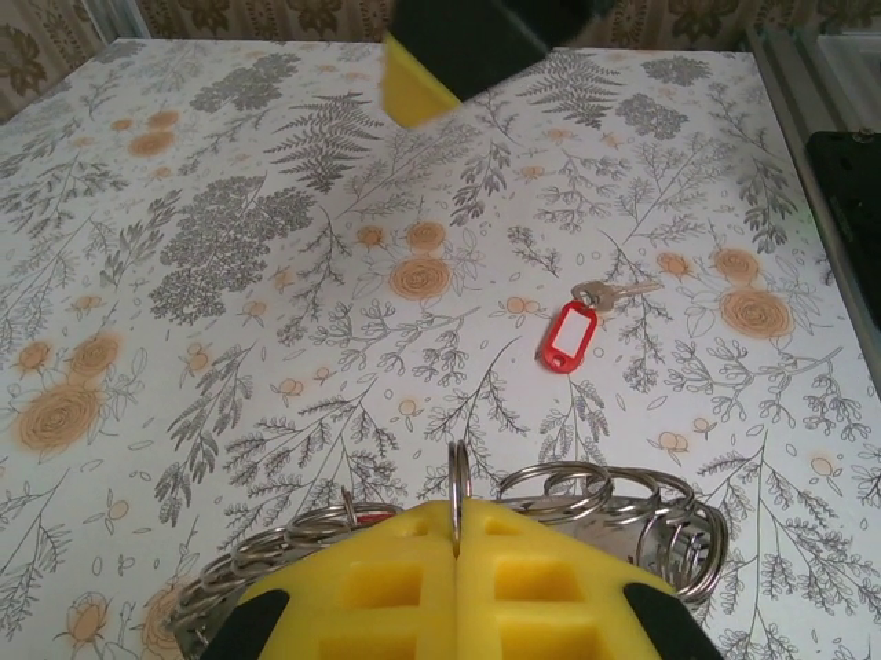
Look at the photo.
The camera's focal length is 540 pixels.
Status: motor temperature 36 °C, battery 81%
distance camera the red-tagged key seen at (x=567, y=334)
[cm] No need to be exact.
Answer:
31 centimetres.
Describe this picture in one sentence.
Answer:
A yellow and black gripper holds a metal ring above a surface with a plant and flower print, where a key with a red tag lies near a pile of more metal rings.
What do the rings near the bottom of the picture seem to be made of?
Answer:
Shiny silver metal
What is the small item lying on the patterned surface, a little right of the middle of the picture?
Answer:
A key with a red tag
I need the width of the red-tagged key seen at (x=567, y=334). [cm] No need to be exact.
Answer:
2 centimetres.
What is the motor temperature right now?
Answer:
The motor temperature is 36 °C.
